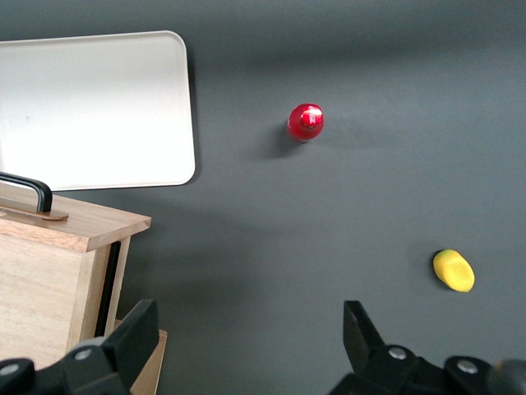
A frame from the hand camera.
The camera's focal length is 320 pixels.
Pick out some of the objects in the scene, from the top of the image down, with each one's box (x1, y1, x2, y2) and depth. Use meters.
- white tray: [0, 31, 195, 190], 0.573 m
- red bottle: [288, 104, 324, 142], 0.408 m
- wooden box: [0, 184, 150, 369], 0.352 m
- yellow lemon: [433, 249, 475, 292], 0.564 m

